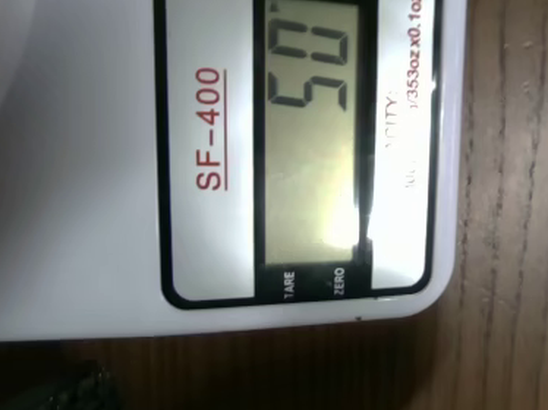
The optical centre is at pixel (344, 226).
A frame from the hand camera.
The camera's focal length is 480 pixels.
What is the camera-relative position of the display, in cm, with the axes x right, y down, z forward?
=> (-0.7, -2.1, 9.4)
